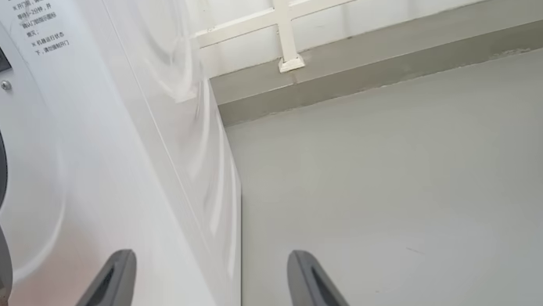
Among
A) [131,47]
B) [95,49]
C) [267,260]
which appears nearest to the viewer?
[95,49]

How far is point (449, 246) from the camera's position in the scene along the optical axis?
0.620m

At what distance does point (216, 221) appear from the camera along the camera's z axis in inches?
21.12

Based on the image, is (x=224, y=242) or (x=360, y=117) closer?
(x=224, y=242)

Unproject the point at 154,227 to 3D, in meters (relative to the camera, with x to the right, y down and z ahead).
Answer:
(-0.120, 0.076, 0.375)

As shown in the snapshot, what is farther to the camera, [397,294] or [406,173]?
[406,173]

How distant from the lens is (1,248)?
0.247 metres

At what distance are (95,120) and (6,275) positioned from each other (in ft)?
0.476

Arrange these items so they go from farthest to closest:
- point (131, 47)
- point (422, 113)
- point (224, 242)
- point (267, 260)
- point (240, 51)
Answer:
point (240, 51) > point (422, 113) > point (267, 260) > point (224, 242) > point (131, 47)

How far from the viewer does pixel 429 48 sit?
1.085 metres

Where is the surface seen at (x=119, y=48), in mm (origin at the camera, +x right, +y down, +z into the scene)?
(-130, -90, 322)

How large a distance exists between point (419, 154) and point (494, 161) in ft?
0.402

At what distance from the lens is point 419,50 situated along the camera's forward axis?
3.569ft

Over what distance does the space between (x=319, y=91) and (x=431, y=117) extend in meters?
0.305

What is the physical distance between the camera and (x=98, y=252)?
38.7cm

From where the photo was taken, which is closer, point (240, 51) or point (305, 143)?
point (305, 143)

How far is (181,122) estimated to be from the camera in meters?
0.464

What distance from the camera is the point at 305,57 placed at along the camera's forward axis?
122.4 cm

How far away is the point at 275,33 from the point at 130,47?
898 mm

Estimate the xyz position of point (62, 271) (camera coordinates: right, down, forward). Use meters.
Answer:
(-0.241, 0.136, 0.398)

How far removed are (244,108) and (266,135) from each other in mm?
137

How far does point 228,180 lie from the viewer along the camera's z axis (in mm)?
713

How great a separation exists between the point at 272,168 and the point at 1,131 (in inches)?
24.57
